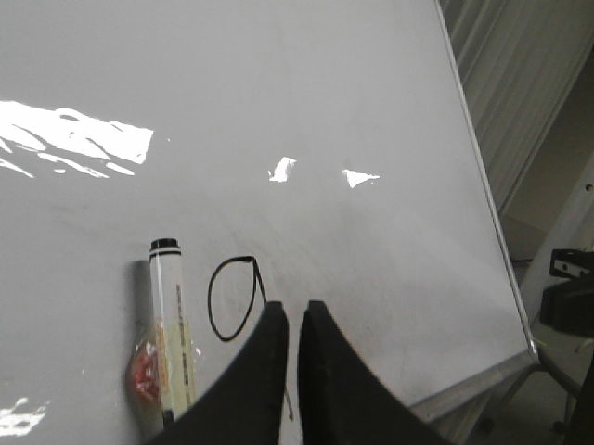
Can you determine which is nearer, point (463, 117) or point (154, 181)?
point (154, 181)

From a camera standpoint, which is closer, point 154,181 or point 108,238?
point 108,238

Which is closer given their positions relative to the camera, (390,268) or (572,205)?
(390,268)

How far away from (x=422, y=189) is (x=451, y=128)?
0.556ft

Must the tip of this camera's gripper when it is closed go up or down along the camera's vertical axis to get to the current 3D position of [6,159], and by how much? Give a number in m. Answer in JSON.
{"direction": "up", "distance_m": 0.053}

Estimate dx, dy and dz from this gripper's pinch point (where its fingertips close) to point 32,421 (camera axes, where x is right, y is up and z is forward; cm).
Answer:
(-10.8, -5.6, 7.2)

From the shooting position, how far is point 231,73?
0.332 meters

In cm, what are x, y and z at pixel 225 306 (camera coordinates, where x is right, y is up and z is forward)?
(-4.3, -6.1, 27.4)

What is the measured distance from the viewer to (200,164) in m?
0.288

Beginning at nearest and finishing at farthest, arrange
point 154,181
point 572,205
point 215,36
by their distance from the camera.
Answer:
point 154,181
point 215,36
point 572,205

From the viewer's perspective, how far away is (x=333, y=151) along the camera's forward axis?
1.337ft

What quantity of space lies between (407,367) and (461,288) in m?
0.166

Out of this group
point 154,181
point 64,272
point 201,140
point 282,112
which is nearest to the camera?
point 64,272

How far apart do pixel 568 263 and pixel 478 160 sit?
1.305ft

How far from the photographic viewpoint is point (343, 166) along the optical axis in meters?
0.414

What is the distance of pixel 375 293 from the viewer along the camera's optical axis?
0.398 metres

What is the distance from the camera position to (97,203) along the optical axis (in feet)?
0.764

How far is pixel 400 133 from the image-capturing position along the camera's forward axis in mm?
520

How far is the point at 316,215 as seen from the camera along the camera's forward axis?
36.4 centimetres

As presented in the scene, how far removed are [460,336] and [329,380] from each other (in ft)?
1.536

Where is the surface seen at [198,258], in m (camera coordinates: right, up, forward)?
(-0.058, -0.032, 0.268)

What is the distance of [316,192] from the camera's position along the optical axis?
37.1 cm

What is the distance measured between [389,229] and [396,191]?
0.052 meters

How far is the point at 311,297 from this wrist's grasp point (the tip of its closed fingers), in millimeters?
221

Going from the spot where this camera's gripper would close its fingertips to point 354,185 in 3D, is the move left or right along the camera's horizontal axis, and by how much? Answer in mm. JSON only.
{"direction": "right", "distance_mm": 52}

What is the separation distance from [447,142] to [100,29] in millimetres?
482

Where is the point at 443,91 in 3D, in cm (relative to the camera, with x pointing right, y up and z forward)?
(21.0, 16.3, 66.2)
